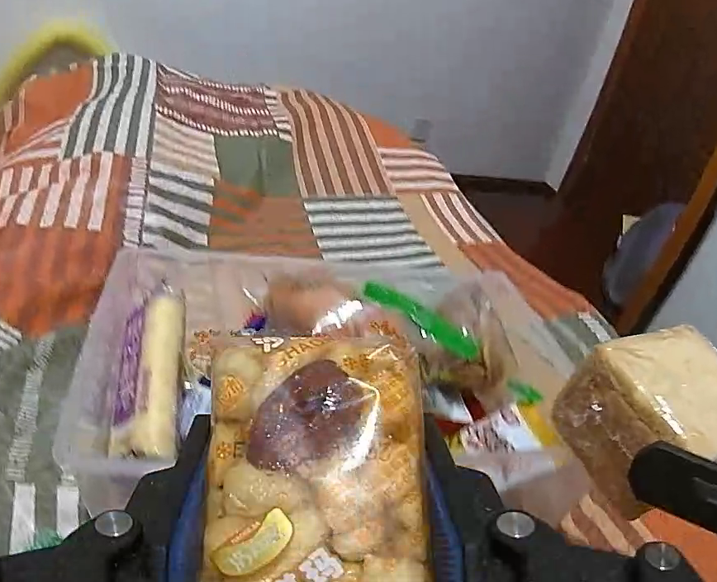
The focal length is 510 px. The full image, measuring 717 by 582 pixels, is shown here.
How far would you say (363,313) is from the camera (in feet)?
0.810

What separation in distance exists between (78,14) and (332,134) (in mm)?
980

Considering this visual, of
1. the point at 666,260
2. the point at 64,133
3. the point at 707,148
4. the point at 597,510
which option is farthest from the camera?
the point at 707,148

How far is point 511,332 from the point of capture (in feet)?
1.042

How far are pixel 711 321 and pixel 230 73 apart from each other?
5.104 ft

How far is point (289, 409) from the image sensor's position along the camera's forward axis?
0.099m

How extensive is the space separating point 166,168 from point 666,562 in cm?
54.2

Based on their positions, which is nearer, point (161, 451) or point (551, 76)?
point (161, 451)

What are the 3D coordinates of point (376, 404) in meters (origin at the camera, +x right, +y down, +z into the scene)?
(0.004, 0.023, 0.104)

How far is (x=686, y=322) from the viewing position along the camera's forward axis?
3.926ft

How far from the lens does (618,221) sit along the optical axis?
6.554ft

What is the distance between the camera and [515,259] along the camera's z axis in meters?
0.558

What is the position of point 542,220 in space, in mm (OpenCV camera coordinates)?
(836, -318, 2190)

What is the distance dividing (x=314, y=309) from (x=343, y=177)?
425 millimetres

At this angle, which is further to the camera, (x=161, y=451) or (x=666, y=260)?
(x=666, y=260)

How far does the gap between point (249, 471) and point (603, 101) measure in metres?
2.368

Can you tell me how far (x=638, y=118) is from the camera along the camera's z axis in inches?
71.80

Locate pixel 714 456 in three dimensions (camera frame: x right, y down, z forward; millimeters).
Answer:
(110, 50, 122)

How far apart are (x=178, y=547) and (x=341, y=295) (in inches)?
7.47

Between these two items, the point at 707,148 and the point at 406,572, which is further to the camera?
the point at 707,148

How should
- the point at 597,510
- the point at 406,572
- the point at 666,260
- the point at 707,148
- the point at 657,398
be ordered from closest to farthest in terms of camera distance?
the point at 406,572 → the point at 657,398 → the point at 597,510 → the point at 666,260 → the point at 707,148

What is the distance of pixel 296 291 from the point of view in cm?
26.2

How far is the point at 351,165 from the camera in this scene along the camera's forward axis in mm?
664
